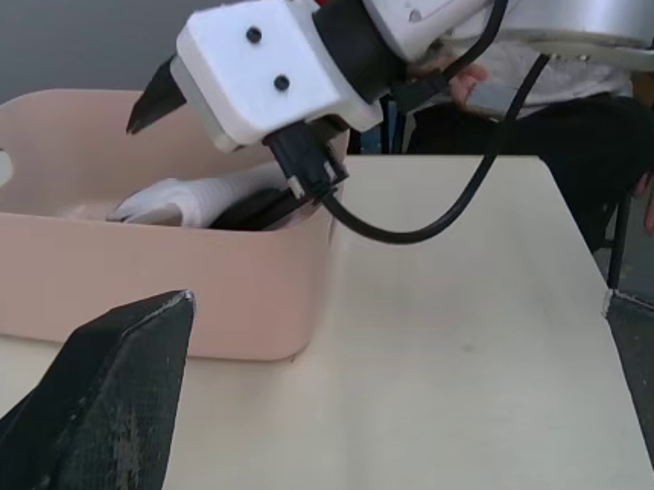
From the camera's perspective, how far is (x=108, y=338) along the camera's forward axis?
7.3 cm

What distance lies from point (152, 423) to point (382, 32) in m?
0.192

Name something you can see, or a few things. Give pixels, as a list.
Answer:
- person (647, 117)

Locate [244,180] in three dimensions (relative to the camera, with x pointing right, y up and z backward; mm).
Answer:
(-48, 37, -349)

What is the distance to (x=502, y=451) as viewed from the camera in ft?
0.993

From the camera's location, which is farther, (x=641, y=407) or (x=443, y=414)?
(x=443, y=414)

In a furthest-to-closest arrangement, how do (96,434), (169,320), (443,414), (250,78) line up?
(443,414) > (250,78) > (169,320) > (96,434)

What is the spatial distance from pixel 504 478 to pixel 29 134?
15.34 inches

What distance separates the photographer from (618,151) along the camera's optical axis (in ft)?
2.947

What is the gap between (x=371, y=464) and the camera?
0.302m

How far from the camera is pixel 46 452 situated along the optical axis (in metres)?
0.058

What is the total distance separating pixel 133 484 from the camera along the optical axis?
0.072 m

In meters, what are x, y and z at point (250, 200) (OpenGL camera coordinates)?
(-0.043, 0.026, -0.344)

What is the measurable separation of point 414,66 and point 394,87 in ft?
0.039

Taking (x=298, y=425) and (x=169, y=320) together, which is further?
(x=298, y=425)

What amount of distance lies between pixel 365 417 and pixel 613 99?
0.775 m

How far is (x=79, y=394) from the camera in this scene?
0.211 feet

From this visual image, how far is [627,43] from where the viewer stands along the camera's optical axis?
8.82 inches
